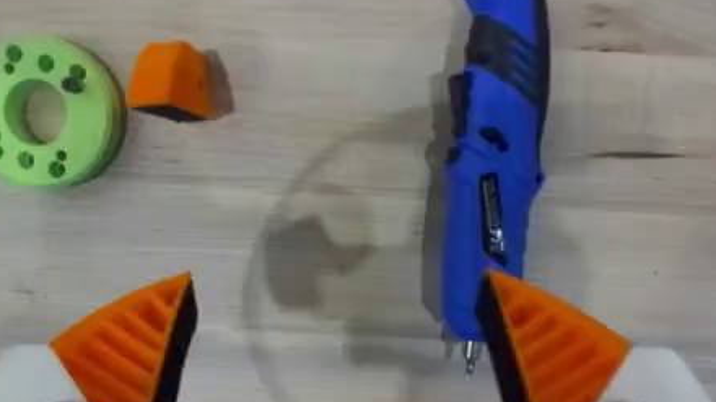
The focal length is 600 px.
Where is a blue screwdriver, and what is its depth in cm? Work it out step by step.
Pixel: (500, 157)
Edges: (444, 166), (540, 172)
Apparent size = √((540 − 444)² + (172 − 166)²) = 96 px
True size ≈ 5.2 cm
Depth = focal length × true size ÷ apparent size = 600 × 5.2 ÷ 96 = 32.5 cm
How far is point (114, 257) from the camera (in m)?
0.38
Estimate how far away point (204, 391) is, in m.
0.39
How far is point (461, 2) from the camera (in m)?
0.35
